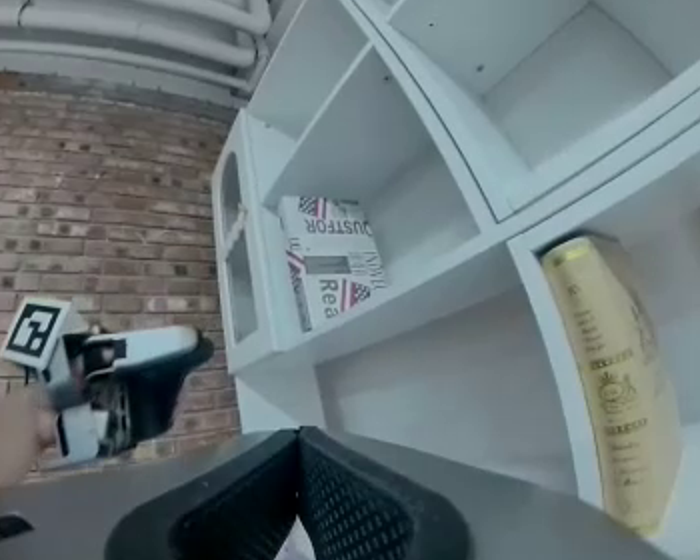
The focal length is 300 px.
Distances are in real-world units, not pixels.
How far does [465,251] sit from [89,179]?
1108 mm

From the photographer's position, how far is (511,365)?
1.592 feet

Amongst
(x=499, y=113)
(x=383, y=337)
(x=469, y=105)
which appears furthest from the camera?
(x=383, y=337)

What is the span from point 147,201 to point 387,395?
3.119 ft

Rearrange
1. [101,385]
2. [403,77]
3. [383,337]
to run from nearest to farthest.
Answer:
1. [101,385]
2. [403,77]
3. [383,337]

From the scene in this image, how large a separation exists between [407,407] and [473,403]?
16.3 cm

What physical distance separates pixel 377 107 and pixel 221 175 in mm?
574

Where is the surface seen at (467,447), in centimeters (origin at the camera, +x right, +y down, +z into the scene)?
(22.9, 31.3, 52.8)

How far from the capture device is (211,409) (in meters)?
0.746

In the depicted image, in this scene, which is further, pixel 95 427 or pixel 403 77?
pixel 403 77

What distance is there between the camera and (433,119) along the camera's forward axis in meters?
0.287

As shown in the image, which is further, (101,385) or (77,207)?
(77,207)

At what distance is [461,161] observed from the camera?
0.871 ft

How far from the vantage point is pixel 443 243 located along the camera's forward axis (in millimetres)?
550

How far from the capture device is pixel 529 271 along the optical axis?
0.220 m

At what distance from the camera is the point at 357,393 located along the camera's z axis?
0.779 m

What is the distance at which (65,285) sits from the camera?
60.8 cm

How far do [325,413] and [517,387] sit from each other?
58.1 cm

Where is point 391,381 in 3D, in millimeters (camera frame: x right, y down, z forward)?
(99, 235, 693)

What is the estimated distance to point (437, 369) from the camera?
1.970 feet

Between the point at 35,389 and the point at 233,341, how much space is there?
0.523 metres

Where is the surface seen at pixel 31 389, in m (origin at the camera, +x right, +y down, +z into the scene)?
(-0.280, 0.100, 0.172)

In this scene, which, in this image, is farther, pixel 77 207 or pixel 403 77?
pixel 77 207
